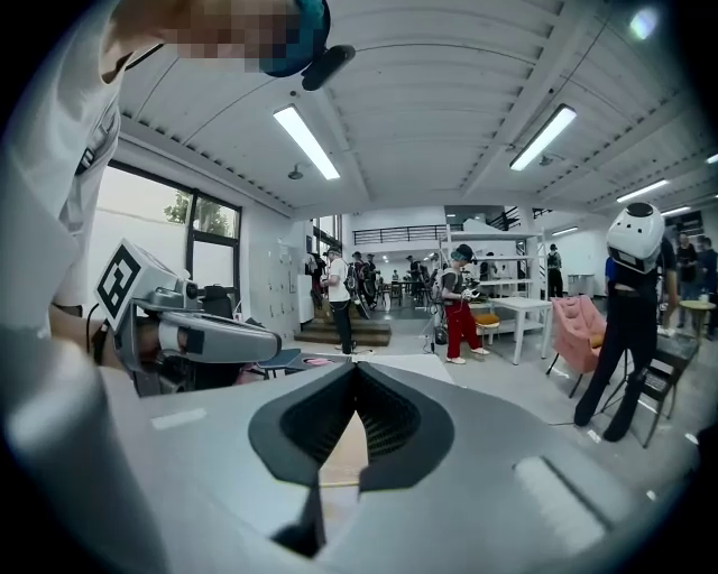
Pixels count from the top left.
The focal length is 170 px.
Q: Please tell me whether pixel <229, 333> or pixel <290, 259> is farther from the camera.
A: pixel <290, 259>
Q: Please tell me whether pixel <358, 154> or pixel <381, 241> is farther from the camera.
A: pixel <381, 241>
Q: What's the camera depth reading for pixel <419, 184>? [feet]
A: 9.4 ft
Q: What distance is pixel <367, 181> from the camera at? [feet]
A: 9.2 ft
Q: depth of pixel <247, 241>
[feet]
A: 8.7 ft
Q: Judging from the image, how far is pixel <419, 184> from pixel <290, 259>? [feet]
A: 9.4 ft
